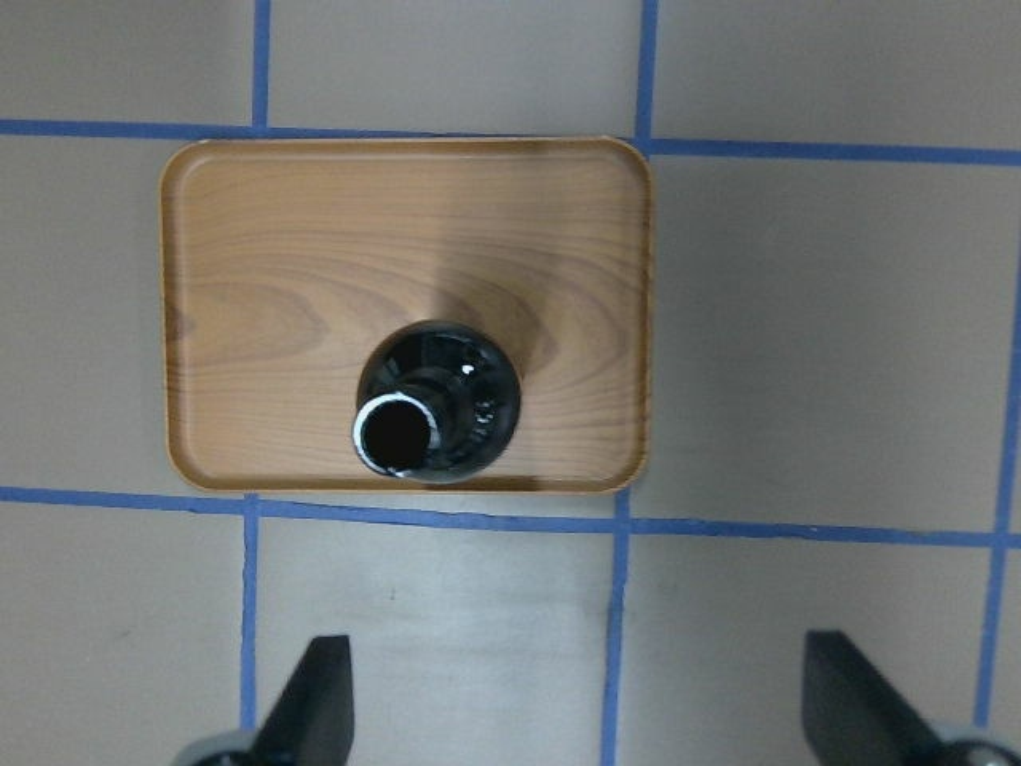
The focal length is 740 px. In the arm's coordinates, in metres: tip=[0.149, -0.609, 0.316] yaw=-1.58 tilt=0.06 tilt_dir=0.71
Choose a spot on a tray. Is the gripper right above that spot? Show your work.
Tray: pixel (307, 248)
Going straight down, the gripper lands at: (552, 443)
Offset right in the image ≈ -0.156 m
Offset up in the image ≈ 0.127 m
Image right, in the arm's axes = (cos(yaw), sin(yaw)) = (cos(-1.58), sin(-1.58)) = (-0.009, -1.000)
Image up, in the arm's axes = (-sin(yaw), cos(yaw)) = (1.000, -0.009)
Move = offset right × image right + offset up × image up = -0.156 × (-0.009, -1.000) + 0.127 × (1.000, -0.009) = (0.128, 0.155) m
New position = tip + move = (0.149, -0.609) + (0.128, 0.155) = (0.277, -0.454) m
Distance to move = √(0.128² + 0.155²) = 0.201 m
Lined up (within 0.02 m)? 0.201 ≥ 0.02, so no
